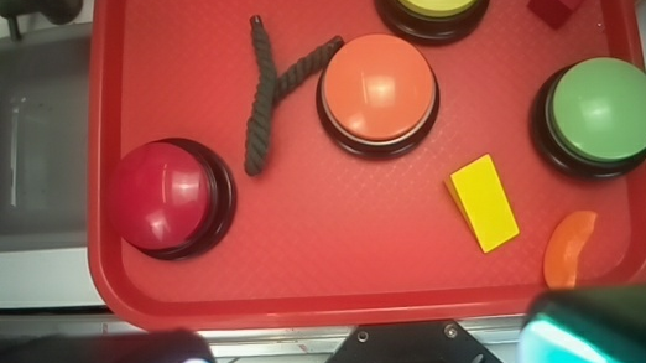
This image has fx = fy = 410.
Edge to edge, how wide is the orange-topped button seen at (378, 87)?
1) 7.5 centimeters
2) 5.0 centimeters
1
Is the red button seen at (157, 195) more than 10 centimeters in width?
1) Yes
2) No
2
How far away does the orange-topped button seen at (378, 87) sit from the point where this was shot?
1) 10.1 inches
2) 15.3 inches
1
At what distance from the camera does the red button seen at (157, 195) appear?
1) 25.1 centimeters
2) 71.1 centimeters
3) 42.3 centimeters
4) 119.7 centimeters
1
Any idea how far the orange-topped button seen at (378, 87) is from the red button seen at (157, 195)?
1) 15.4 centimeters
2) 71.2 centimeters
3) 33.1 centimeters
1
